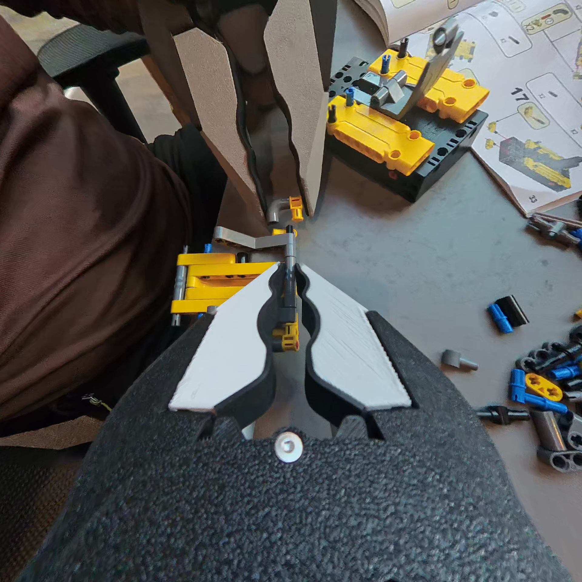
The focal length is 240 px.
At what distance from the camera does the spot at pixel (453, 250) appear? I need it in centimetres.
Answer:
15.0cm.
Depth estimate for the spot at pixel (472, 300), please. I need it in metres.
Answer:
0.140m.
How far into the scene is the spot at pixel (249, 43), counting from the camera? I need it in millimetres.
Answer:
142mm.
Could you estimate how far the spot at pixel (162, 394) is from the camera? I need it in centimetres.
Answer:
6.6cm.
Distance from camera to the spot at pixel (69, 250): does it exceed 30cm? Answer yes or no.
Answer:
No.
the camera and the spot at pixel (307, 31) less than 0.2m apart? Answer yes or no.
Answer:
Yes.
